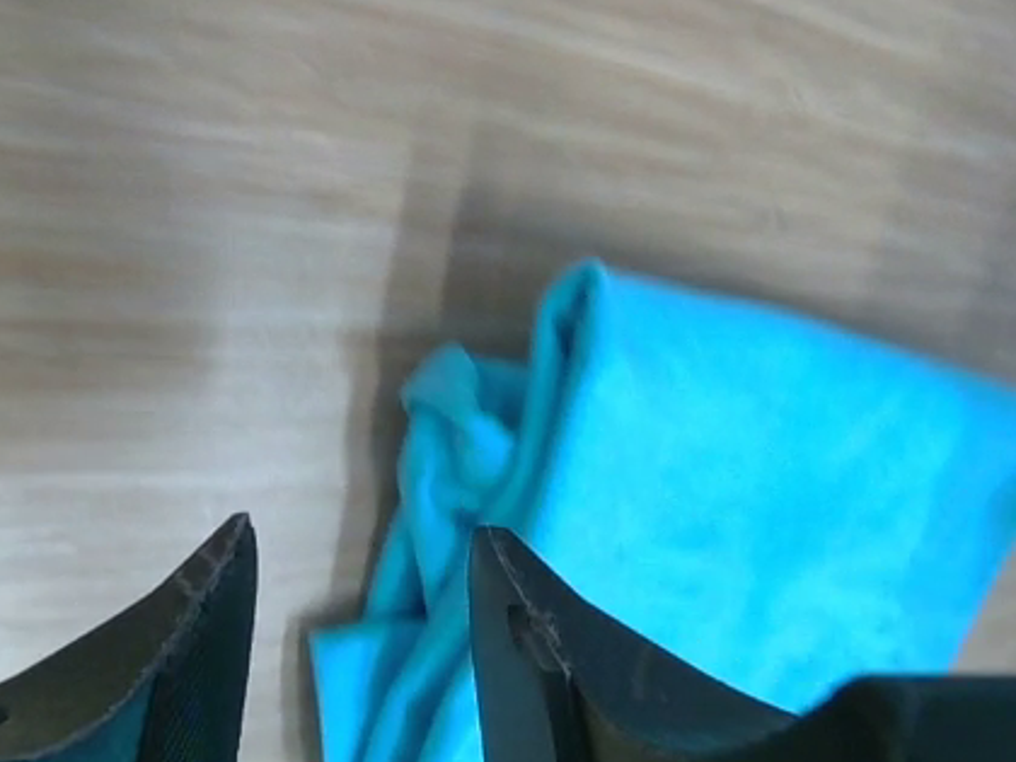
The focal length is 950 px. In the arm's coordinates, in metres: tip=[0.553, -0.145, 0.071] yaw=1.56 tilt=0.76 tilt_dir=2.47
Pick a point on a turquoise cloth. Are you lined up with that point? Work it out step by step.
Turquoise cloth: at (792, 497)
Going straight down, the gripper lands at: (242, 441)
Error right in the image ≈ 0.140 m
Error up in the image ≈ -0.031 m
Image right, in the arm's axes = (cos(yaw), sin(yaw)) = (cos(1.56), sin(1.56)) = (0.011, 1.000)
Image up, in the arm's axes = (-sin(yaw), cos(yaw)) = (-1.000, 0.011)
Move = error right × image right + error up × image up = 0.140 × (0.011, 1.000) + (-0.031) × (-1.000, 0.011) = (0.033, 0.140) m
Goal = tip + move = (0.553, -0.145) + (0.033, 0.140) = (0.586, -0.005) m
Length of the move = √(0.033² + 0.140²) = 0.144 m
Lined up (within 0.02 m)? 0.144 ≥ 0.02, so no
